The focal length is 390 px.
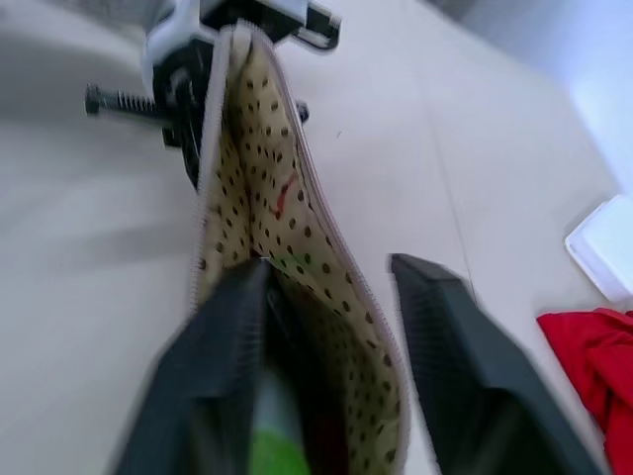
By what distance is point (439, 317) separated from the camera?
2.77 inches

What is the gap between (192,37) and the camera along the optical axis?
18.8cm

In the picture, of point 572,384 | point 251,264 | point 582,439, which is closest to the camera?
point 582,439

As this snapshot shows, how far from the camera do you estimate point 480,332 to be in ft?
0.21

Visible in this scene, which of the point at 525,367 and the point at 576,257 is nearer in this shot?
the point at 525,367

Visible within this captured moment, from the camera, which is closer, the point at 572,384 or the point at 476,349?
the point at 476,349

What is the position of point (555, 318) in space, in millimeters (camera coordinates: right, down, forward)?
(227, 75, 360)

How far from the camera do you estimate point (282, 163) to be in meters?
0.12

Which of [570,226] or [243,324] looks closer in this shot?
[243,324]

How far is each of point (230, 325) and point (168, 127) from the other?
163 millimetres

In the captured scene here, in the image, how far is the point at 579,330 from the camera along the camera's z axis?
35.5 cm

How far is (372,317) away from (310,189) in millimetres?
40

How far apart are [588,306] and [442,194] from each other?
19.9 centimetres

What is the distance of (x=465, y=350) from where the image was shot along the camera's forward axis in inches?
2.48

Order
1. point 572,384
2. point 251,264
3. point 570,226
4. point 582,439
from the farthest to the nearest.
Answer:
point 570,226, point 572,384, point 251,264, point 582,439

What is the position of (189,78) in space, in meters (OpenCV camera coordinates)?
(-0.060, -0.078, 0.191)

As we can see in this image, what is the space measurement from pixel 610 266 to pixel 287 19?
461 mm

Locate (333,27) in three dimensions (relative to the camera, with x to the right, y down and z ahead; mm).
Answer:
(13, -119, 219)

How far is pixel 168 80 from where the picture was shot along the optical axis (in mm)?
196

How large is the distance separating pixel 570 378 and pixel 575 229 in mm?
219

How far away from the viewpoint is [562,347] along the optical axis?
344mm

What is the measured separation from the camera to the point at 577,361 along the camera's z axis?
1.108ft

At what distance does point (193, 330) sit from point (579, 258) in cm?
50.2
